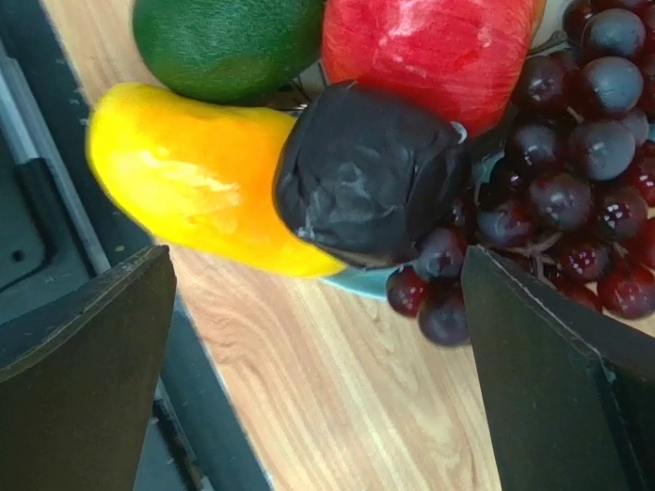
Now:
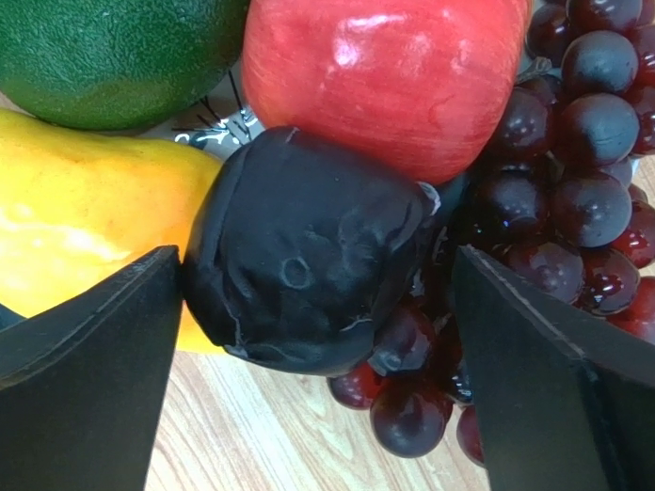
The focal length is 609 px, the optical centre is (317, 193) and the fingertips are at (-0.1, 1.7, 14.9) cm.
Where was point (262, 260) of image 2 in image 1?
[326, 166]
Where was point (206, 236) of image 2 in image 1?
[287, 159]
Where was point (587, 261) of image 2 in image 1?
[597, 190]
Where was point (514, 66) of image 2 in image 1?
[525, 30]
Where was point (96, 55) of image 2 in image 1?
[218, 38]
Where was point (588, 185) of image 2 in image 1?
[597, 128]
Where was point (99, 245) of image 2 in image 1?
[213, 177]
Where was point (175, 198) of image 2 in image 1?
[268, 145]
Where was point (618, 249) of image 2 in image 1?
[631, 186]
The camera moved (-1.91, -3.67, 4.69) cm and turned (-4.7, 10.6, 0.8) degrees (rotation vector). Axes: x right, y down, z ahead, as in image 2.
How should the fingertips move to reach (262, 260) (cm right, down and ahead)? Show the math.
Match in image 1: (326, 166)
Lens distortion: small
Corrected for the turn = (326, 166) rotated by (4.7, -10.6, -0.8) degrees = (211, 115)
Parallax in y = 115 - 260 = -145 px
Pixels from centre = 115 - 193 = -78 px
Depth = (focal length * move down - pixels from centre * move ahead) / parallax = (609 * (-3.67) - (-78) * 4.69) / (-145) = (-2235.03 - (-365.82)) / (-145) = -1869.21 / (-145) = 12.9 cm
Right of the camera = (x - centre x) * depth / focal length = (262 - 317) * 12.9 / 609 = -1.2 cm
Down from the camera = (y - centre y) * depth / focal length = (260 - 193) * 12.9 / 609 = 1.4 cm
Offset = (right, down, depth) - fingertips = (-1.2, 1.4, 12.9) - (-0.1, 1.7, 14.9) = (-1.1, -0.3, -2.0) cm
Is that point where the fingertips would close? maybe
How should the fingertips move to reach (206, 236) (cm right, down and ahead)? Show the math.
Match in image 1: (287, 159)
Lens distortion: small
Corrected for the turn = (287, 159) rotated by (4.7, -10.6, -0.8) degrees = (170, 108)
Parallax in y = 108 - 236 = -128 px
Pixels from centre = 108 - 193 = -85 px
Depth = (focal length * move down - pixels from centre * move ahead) / parallax = (609 * (-3.67) - (-85) * 4.69) / (-128) = (-2235.03 - (-398.65)) / (-128) = -1836.38 / (-128) = 14.3 cm
Right of the camera = (x - centre x) * depth / focal length = (206 - 317) * 14.3 / 609 = -2.6 cm
Down from the camera = (y - centre y) * depth / focal length = (236 - 193) * 14.3 / 609 = 1.0 cm
Offset = (right, down, depth) - fingertips = (-2.6, 1.0, 14.3) - (-0.1, 1.7, 14.9) = (-2.5, -0.7, -0.6) cm
Is that point where the fingertips would close? maybe
